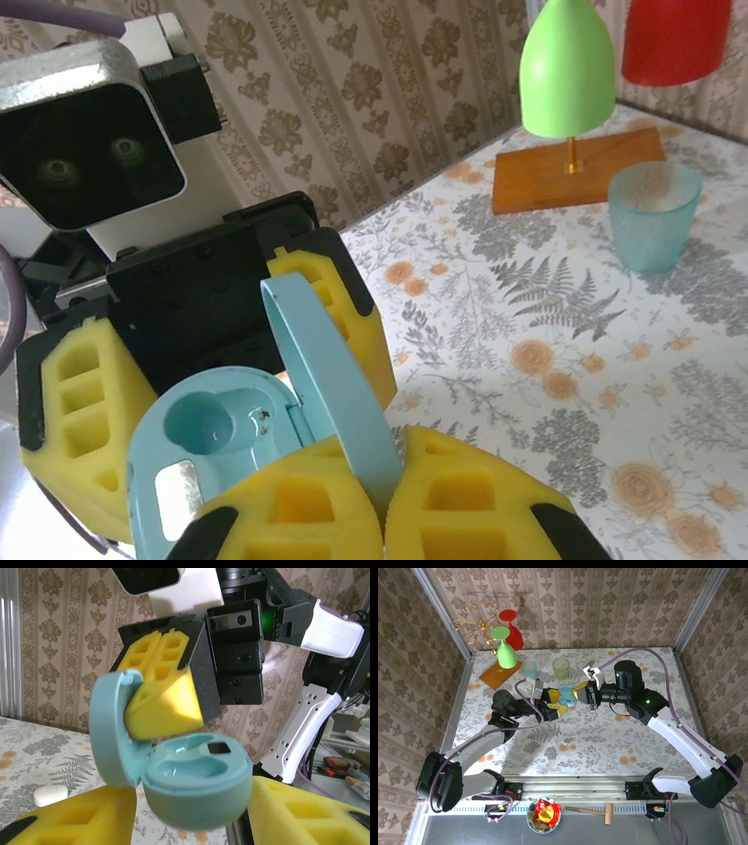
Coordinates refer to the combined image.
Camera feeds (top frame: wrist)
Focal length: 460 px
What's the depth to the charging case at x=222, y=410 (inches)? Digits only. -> 4.4
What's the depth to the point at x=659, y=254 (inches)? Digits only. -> 17.7
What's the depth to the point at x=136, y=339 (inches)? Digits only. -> 6.2
